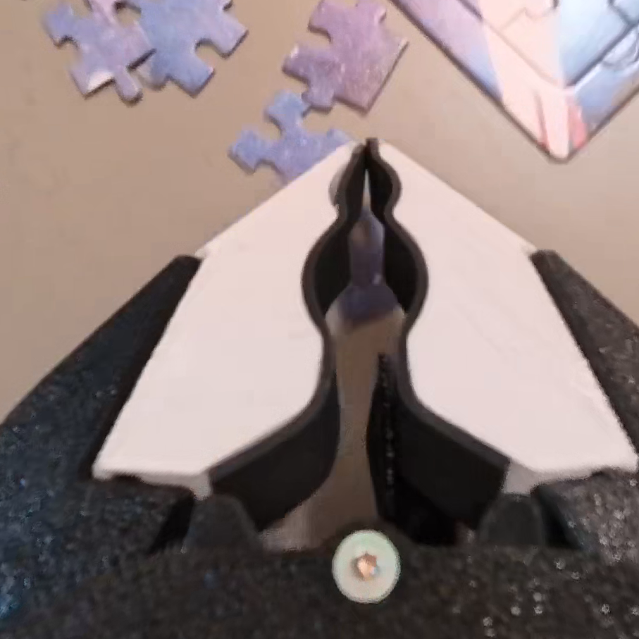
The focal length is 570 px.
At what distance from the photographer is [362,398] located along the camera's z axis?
173mm

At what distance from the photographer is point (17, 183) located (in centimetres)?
18.5

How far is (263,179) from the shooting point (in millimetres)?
173

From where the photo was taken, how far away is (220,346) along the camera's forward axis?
0.08m

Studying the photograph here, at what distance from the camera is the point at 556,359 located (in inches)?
3.00

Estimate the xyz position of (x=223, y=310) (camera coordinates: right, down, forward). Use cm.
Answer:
(-1.4, -0.2, 8.8)

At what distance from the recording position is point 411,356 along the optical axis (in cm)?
7.9

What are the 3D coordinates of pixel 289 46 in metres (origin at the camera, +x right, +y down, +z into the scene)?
(-0.009, -0.087, 0.168)

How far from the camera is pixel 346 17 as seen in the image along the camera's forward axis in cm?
16.4

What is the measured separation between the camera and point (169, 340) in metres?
0.08

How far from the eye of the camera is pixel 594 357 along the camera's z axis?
7.6 cm
